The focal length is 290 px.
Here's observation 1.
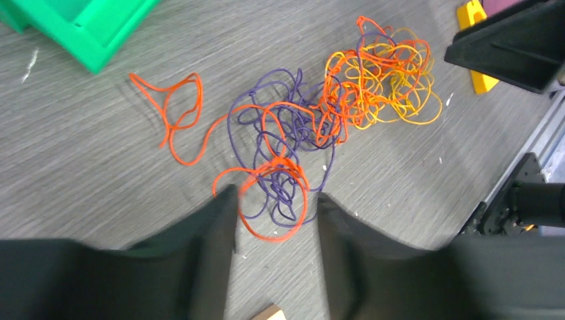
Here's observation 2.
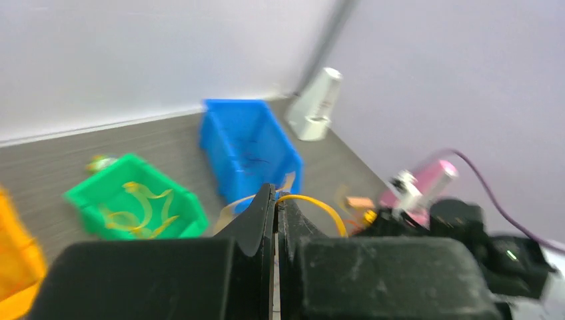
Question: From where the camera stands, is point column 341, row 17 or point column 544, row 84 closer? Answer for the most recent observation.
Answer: point column 544, row 84

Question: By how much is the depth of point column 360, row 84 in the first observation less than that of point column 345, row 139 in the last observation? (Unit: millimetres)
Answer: 668 mm

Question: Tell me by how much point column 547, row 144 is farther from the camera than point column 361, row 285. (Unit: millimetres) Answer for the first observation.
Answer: 458 mm

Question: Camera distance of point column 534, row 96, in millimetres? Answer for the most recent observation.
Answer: 607 mm

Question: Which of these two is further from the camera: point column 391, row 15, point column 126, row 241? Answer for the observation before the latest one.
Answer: point column 391, row 15

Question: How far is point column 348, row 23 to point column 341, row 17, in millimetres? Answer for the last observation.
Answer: 25 mm

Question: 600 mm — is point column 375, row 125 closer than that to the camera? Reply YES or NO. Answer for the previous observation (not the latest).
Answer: YES

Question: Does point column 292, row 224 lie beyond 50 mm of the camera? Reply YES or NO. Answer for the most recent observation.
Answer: YES

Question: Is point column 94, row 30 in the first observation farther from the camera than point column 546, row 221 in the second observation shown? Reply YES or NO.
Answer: NO

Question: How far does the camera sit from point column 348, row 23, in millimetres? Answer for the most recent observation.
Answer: 858 mm

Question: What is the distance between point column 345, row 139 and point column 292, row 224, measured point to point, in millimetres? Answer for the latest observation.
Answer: 905 mm

